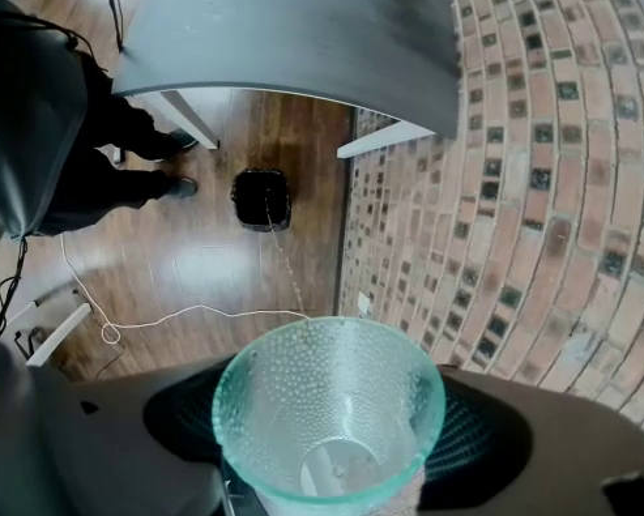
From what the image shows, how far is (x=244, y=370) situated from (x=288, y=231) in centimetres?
109.9

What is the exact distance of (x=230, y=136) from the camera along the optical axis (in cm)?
90.7

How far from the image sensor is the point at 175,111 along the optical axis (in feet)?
1.278

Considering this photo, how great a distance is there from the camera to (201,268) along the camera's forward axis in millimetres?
1092

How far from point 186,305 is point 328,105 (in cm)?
151.3

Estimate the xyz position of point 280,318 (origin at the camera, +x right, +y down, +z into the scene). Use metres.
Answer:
(-0.291, 0.416, 1.312)

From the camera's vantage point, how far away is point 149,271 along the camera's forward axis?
3.327 ft

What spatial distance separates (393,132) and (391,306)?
2.159 ft

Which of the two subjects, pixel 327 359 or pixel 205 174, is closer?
pixel 327 359

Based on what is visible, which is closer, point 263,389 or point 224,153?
point 263,389

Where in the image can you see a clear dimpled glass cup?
(328, 419)

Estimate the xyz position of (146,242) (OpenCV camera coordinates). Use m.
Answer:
(-1.060, -0.099, 0.965)

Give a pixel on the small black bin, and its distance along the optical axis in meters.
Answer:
(260, 197), 0.986 meters

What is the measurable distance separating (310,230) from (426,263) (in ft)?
2.440

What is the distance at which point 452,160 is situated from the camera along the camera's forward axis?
45.5cm

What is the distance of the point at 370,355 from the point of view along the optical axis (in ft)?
0.315

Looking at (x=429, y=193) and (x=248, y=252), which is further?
(x=248, y=252)

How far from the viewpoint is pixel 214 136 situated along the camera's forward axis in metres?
0.849

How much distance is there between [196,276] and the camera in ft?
3.602
